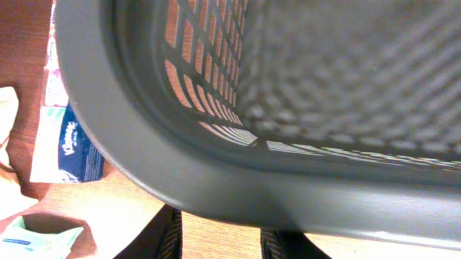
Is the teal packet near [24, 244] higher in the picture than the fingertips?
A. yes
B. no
B. no
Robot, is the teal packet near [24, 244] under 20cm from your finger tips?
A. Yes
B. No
B. No
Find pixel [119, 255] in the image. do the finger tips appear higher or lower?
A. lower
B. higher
B. higher
